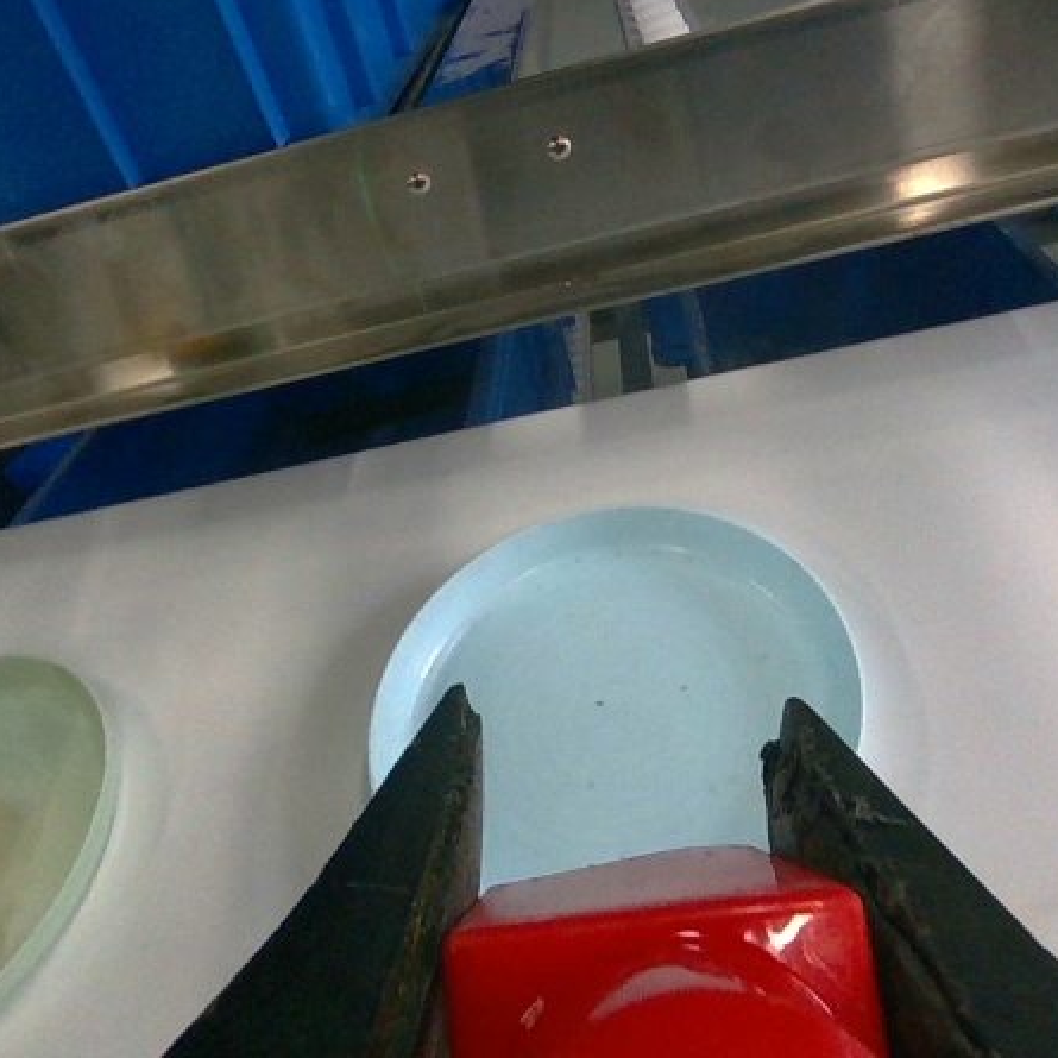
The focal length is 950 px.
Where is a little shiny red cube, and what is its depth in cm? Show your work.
Location: (664, 959)
Edges: (445, 952), (871, 952)
Apparent size = 871 - 445 = 426 px
Physical size ~ 3.2 cm
Depth = focal length * physical size / apparent size = 950 * 3.2 / 426 = 7.1 cm
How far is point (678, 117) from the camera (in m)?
0.371
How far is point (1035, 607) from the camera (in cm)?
36.3
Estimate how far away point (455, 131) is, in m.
0.376
